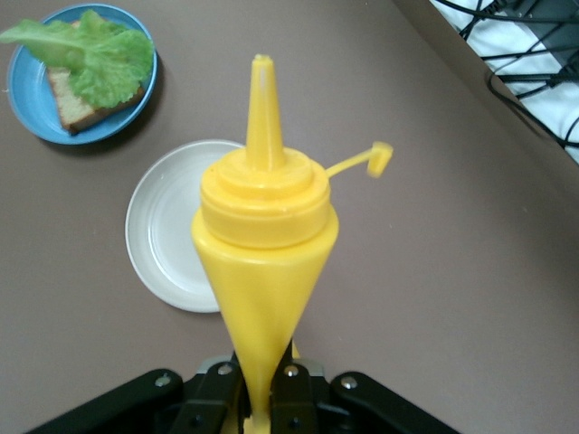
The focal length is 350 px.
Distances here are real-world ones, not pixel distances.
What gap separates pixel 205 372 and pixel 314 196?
2.78 inches

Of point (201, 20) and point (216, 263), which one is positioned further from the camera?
point (201, 20)

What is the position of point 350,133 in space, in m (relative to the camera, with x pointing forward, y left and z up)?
(0.438, -0.074, 0.106)

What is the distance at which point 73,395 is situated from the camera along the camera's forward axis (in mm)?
402

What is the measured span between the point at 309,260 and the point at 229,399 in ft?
0.153

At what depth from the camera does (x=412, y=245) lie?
0.400 metres

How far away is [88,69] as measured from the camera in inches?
17.52

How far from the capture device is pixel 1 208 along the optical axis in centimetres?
46.5

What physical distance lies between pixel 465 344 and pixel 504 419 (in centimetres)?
7.9

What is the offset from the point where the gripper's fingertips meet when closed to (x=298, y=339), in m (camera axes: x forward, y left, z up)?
(0.227, -0.019, -0.076)

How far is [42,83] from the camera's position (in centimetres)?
48.1

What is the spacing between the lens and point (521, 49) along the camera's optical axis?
17.22 inches

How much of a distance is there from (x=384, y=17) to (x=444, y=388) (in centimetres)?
46.3

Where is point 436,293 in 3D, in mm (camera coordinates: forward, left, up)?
(386, -160, -83)

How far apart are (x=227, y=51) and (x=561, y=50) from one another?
0.427 m

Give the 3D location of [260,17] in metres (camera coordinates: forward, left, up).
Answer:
(0.489, 0.045, 0.283)

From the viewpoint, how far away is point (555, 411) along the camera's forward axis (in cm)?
34.9

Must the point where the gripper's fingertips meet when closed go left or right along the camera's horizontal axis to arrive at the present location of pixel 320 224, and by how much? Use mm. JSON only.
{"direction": "right", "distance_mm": 19}

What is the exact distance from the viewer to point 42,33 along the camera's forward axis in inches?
17.36

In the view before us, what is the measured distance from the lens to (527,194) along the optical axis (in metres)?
0.399

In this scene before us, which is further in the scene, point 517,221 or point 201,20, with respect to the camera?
point 201,20

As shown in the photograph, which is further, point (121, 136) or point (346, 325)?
point (121, 136)

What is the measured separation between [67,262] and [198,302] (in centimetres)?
18.9

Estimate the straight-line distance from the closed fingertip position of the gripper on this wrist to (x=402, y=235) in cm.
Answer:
28.0

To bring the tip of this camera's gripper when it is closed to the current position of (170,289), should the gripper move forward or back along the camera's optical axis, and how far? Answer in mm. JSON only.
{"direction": "forward", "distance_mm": 235}

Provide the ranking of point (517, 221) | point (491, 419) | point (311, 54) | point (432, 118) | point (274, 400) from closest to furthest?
1. point (274, 400)
2. point (491, 419)
3. point (517, 221)
4. point (432, 118)
5. point (311, 54)

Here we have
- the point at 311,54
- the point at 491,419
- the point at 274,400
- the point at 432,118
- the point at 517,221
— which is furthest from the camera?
the point at 311,54
